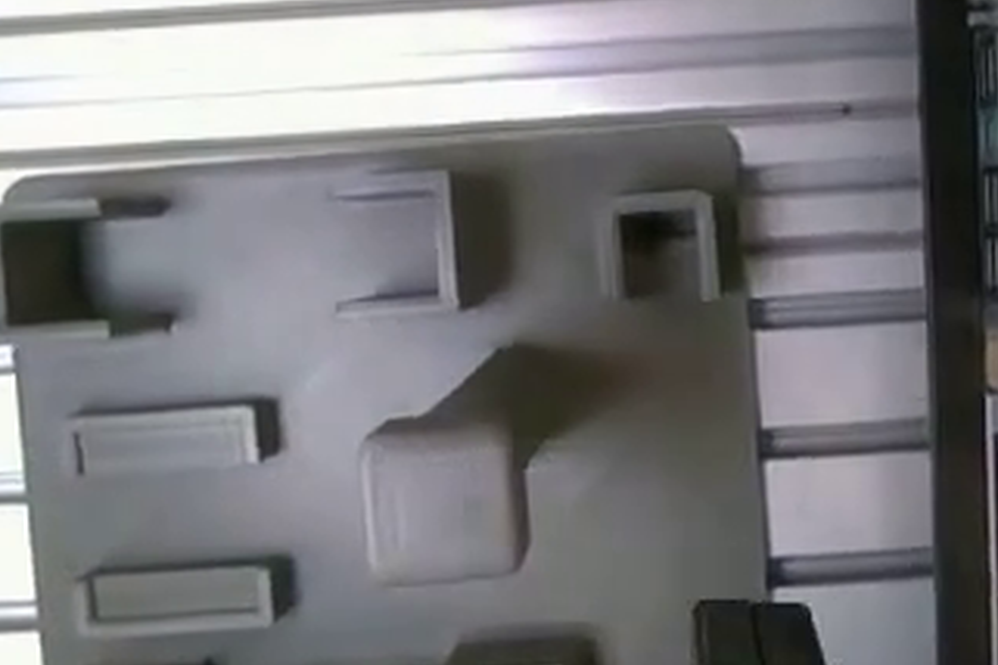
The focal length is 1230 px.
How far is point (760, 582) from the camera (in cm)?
36.6
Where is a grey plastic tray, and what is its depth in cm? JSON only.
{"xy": [390, 433], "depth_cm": 22.6}
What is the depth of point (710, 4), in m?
0.366
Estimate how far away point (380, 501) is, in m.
0.224
